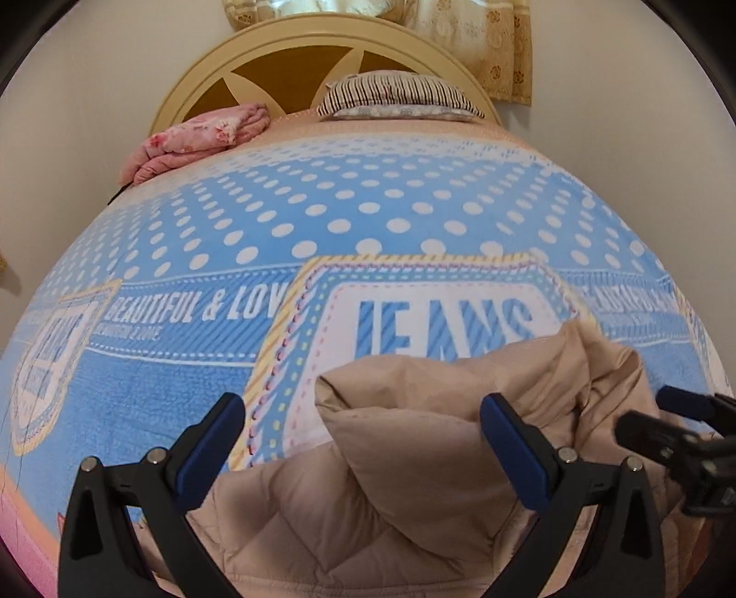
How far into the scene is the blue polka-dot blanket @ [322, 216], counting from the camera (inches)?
14.7
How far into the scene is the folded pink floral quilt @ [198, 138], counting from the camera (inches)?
26.8
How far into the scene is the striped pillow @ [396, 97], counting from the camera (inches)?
32.4
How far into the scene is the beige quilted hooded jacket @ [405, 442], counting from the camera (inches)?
4.4
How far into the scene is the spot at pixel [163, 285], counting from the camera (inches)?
12.1
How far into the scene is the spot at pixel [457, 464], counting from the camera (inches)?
4.3
